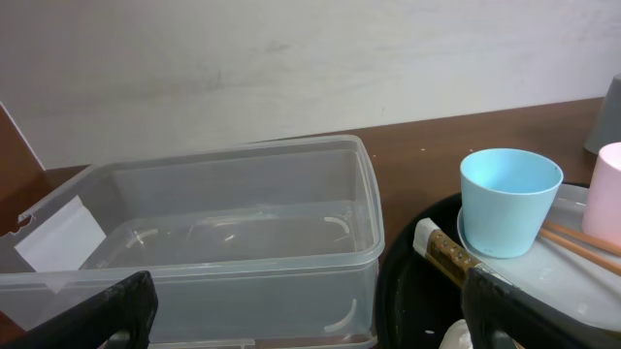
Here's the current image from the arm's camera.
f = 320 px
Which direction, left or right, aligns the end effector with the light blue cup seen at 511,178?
Right
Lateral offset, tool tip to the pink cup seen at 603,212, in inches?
Right 10.1 in
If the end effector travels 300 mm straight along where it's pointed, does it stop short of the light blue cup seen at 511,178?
No
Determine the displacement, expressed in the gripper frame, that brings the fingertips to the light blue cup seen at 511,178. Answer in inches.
Right 7.6 in, down 2.5 in, forward 7.8 in
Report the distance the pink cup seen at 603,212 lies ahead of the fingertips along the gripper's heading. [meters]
Around 0.162 m
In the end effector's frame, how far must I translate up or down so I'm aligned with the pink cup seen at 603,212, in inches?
Down 3.1 in
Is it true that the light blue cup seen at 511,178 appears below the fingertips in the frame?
No
